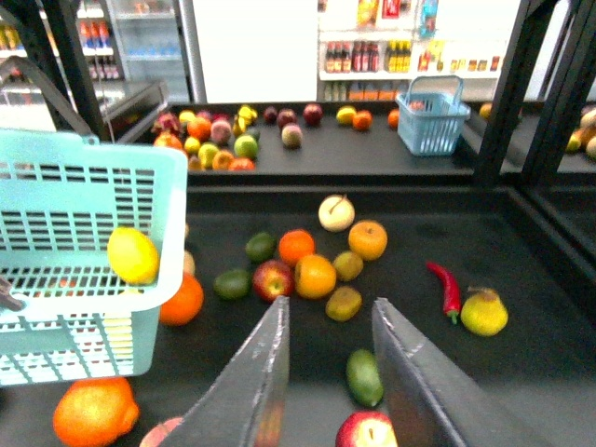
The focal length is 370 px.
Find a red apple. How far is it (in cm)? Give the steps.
Pixel: (273, 278)
Edge pixels: (253, 286), (292, 273)
Size in the image = √((292 - 253)² + (286 - 273)²) = 41 px
Actual size ≈ 8.0 cm
Depth = focal length × actual size / size in the image = 370 × 8.0 / 41 = 72.2 cm
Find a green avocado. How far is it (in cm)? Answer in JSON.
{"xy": [362, 375], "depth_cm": 54.9}
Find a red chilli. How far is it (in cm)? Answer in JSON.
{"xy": [446, 288], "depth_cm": 74.2}
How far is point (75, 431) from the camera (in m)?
0.47
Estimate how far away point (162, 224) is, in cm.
59.6
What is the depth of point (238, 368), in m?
0.07
